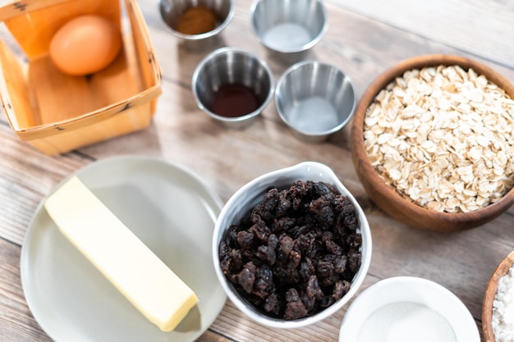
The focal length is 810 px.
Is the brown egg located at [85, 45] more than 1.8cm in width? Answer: yes
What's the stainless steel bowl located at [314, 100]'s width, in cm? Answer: 6.1cm
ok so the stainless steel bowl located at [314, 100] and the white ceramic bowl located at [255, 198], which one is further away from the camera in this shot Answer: the stainless steel bowl
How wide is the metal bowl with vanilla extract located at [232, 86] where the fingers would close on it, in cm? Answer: 6.2cm
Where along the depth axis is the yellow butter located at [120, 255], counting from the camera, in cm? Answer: 54.0cm
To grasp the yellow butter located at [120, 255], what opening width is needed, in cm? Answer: 3.2cm
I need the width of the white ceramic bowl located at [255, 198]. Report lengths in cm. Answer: 10.1cm
